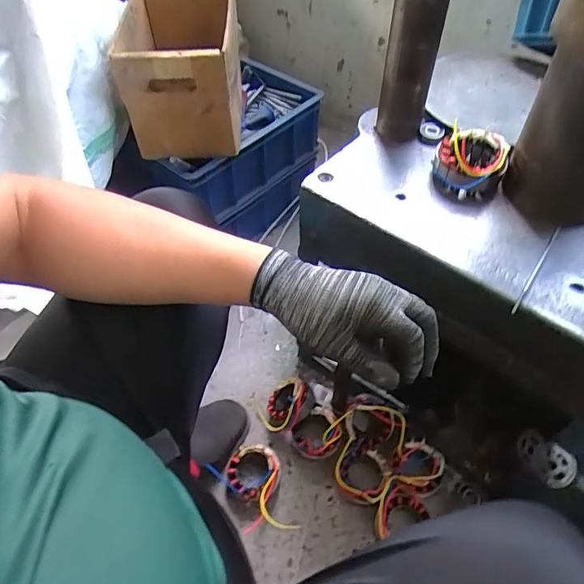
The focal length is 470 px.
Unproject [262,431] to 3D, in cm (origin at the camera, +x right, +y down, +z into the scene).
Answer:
(-5.4, 25.3, 85.7)

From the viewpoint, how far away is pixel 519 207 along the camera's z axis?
57.5 cm

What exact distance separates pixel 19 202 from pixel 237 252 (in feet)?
0.622

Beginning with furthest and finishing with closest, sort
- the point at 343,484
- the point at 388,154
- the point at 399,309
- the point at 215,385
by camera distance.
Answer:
the point at 215,385 > the point at 343,484 > the point at 388,154 > the point at 399,309

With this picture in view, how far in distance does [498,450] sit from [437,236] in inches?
13.84

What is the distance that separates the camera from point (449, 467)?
0.802m

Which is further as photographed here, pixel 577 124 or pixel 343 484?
pixel 343 484

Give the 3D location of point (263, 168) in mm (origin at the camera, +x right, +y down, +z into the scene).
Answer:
(-61, -268, 1006)

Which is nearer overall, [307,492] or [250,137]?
[307,492]

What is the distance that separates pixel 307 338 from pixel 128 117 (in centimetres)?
62.8

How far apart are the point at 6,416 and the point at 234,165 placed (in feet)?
2.338

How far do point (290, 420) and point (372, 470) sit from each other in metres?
0.171

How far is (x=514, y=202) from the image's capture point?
0.575 metres

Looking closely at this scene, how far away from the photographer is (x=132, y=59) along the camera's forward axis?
2.481 feet

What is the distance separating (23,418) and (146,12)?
95.3cm

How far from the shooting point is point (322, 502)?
30.90 inches

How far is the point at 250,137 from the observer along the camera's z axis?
95.3cm

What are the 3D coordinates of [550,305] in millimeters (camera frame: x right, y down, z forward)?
(276, 14, 492)

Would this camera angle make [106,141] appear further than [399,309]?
Yes

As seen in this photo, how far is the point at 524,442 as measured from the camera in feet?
2.037

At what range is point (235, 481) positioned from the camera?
770 mm

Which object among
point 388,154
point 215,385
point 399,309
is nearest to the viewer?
point 399,309

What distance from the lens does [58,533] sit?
24.6 centimetres
